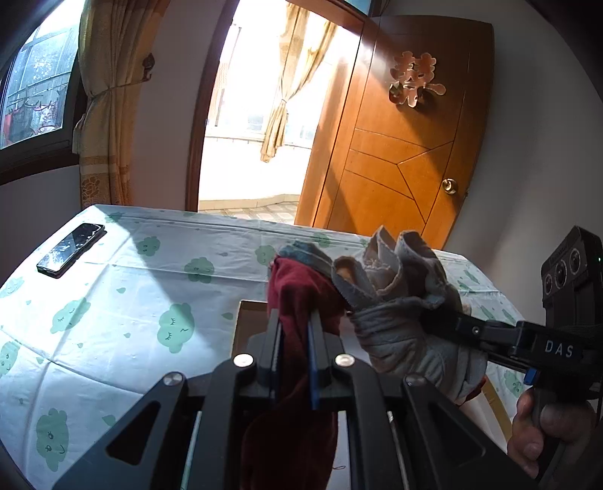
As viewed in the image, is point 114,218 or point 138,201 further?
point 138,201

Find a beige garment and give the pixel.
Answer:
[400,302]

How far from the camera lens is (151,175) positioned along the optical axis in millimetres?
893

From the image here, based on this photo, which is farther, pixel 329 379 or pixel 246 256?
pixel 246 256

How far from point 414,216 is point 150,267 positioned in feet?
3.408

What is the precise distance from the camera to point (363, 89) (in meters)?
1.054

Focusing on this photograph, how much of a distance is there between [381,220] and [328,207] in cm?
42.6

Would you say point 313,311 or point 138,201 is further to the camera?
point 138,201

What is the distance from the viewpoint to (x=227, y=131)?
92.29 inches

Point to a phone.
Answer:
(72, 250)

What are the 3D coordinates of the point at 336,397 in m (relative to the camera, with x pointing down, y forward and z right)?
(0.046, 0.065, 0.014)

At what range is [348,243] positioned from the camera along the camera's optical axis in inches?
20.40

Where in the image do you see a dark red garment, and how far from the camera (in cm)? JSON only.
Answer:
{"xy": [298, 298], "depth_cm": 11.2}

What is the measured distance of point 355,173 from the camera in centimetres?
121.8

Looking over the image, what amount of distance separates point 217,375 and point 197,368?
0.155 meters

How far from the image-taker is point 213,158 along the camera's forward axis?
7.744ft

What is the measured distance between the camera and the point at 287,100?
2296 millimetres

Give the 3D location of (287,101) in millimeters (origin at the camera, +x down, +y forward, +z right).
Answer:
(-1870, 2307, -86)

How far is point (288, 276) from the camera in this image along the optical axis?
0.405 ft

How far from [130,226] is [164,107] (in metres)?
0.764
